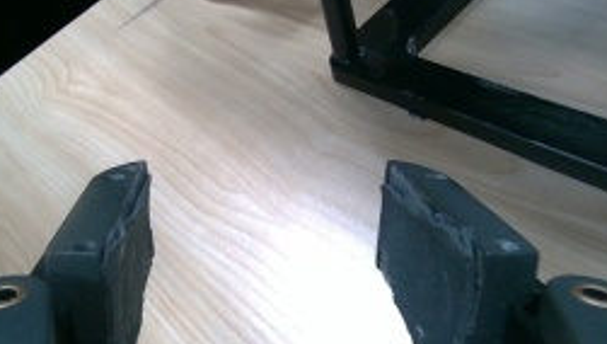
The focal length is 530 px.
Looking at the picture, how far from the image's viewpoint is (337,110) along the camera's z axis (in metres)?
0.320

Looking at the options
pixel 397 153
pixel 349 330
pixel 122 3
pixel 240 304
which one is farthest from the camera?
pixel 122 3

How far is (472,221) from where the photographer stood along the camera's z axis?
0.081 meters

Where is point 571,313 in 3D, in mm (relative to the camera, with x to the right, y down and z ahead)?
(31, 17, 68)

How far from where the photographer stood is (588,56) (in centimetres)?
29.7

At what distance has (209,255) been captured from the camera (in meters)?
0.276

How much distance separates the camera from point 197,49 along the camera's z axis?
0.401 metres

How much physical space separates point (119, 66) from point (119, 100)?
1.81 inches

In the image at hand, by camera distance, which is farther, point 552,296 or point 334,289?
point 334,289

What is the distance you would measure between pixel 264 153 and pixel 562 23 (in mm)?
182

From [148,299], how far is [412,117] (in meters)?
0.173

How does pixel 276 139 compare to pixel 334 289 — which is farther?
pixel 276 139

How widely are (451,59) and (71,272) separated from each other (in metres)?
0.294

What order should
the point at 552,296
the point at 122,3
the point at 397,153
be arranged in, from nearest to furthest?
the point at 552,296 → the point at 397,153 → the point at 122,3

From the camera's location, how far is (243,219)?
28.6cm

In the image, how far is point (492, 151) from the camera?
0.275 m

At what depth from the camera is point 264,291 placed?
0.254m

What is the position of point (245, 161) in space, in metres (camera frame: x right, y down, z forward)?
(-0.035, -0.006, 0.312)

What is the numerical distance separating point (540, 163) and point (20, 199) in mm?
318

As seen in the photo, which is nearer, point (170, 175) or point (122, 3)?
point (170, 175)

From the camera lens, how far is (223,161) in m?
0.317

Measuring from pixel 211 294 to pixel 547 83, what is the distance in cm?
20.5

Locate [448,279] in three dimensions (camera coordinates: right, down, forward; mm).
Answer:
(21, 16, 82)
